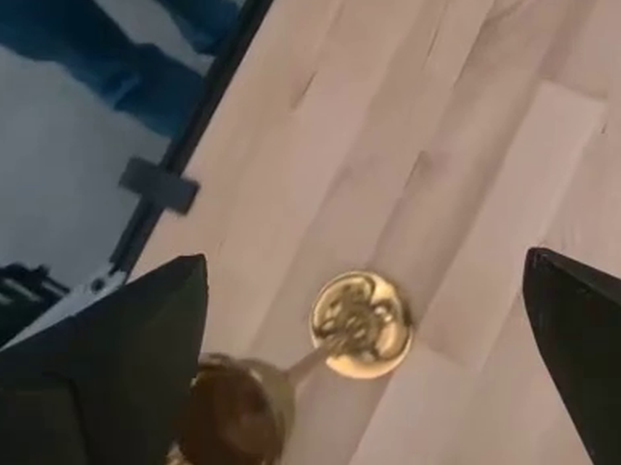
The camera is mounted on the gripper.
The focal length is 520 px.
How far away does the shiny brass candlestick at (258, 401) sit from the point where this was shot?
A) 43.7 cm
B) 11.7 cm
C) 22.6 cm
B
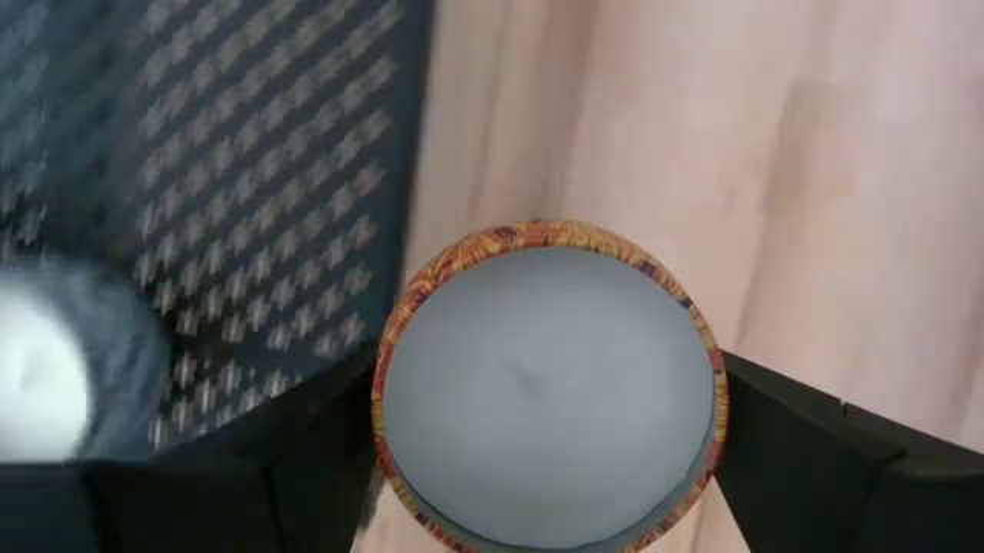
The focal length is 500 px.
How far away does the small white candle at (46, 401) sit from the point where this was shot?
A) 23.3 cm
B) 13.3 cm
B
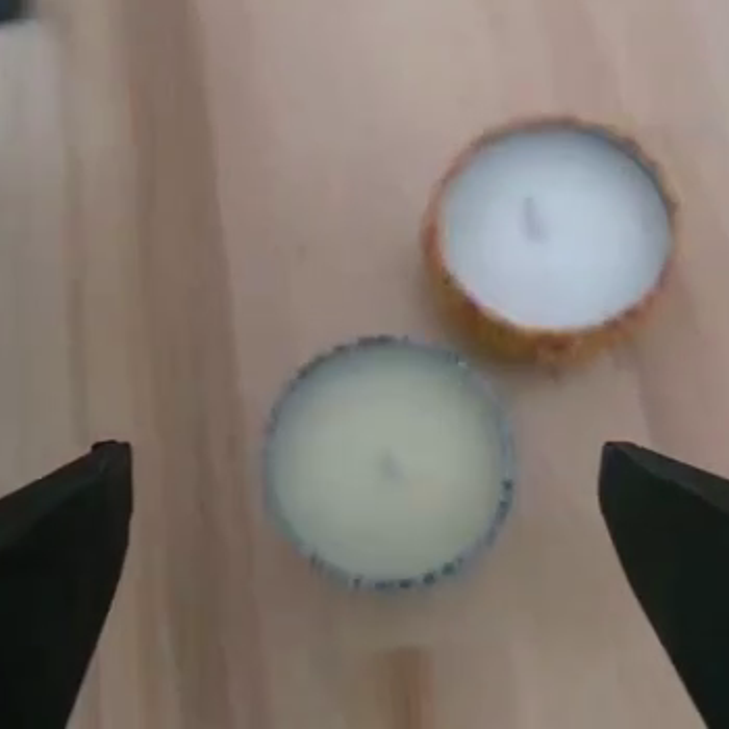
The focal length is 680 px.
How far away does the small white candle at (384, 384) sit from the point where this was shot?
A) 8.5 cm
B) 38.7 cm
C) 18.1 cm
C
